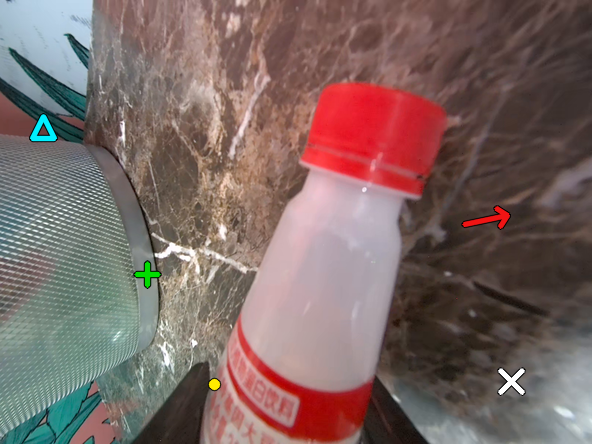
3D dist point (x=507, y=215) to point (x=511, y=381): 0.046 m
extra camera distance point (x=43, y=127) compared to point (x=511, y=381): 0.196 m
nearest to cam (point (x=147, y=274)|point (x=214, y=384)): point (x=214, y=384)
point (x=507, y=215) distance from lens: 0.071 m
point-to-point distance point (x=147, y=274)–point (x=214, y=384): 0.163 m
